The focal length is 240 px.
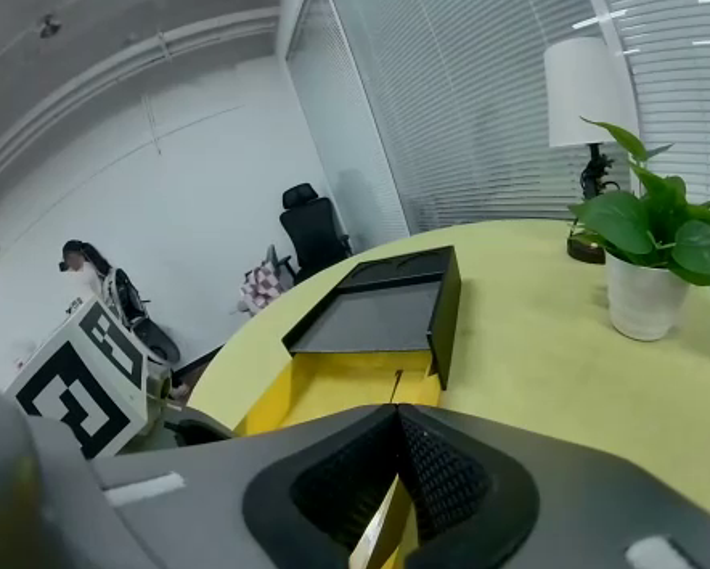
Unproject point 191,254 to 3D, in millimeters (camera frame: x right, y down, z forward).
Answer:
(-1547, -272, 2137)

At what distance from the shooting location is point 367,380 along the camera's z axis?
0.292 meters

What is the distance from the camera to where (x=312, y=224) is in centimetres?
221.9

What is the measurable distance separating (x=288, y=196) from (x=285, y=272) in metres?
0.697

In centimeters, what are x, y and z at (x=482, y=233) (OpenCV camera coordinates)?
(37.2, -15.1, 63.9)

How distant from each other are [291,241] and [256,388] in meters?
2.151

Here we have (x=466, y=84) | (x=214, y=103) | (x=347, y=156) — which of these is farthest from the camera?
(x=214, y=103)

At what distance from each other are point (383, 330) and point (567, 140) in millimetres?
416

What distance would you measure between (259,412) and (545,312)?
38.7 centimetres

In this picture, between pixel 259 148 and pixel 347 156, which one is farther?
pixel 259 148

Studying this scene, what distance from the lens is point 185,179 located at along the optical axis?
1.962 m

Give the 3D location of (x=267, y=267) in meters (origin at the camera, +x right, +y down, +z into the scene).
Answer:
(-0.708, -0.134, 1.946)

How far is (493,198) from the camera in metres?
0.749

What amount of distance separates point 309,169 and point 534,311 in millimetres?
2417

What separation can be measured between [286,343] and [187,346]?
261.3 centimetres

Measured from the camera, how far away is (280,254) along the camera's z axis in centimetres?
240.2

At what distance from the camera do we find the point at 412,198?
3.923 ft

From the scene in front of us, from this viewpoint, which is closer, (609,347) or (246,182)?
(609,347)

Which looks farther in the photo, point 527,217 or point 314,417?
point 527,217

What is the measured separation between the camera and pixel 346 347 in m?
0.277

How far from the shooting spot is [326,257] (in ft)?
7.509

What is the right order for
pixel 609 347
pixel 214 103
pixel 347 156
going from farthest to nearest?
1. pixel 214 103
2. pixel 347 156
3. pixel 609 347

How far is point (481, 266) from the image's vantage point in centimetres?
46.4
